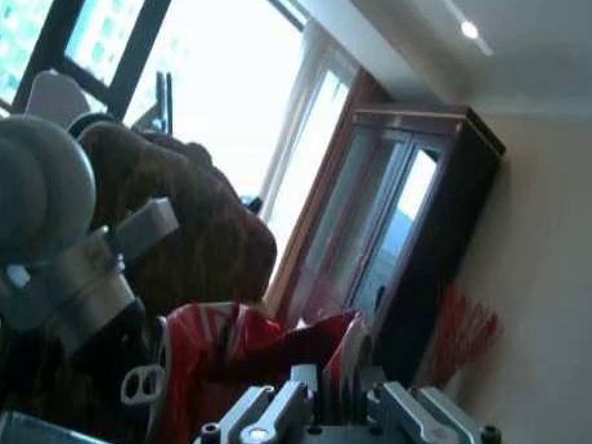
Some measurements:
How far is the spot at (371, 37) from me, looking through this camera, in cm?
345.0 centimeters
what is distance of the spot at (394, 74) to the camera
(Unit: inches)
147.4 inches
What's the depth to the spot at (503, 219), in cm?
272.7 centimeters
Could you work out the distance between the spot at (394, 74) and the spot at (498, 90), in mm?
925 millimeters
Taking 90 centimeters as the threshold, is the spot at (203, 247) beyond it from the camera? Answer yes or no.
yes
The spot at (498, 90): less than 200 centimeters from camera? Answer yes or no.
no
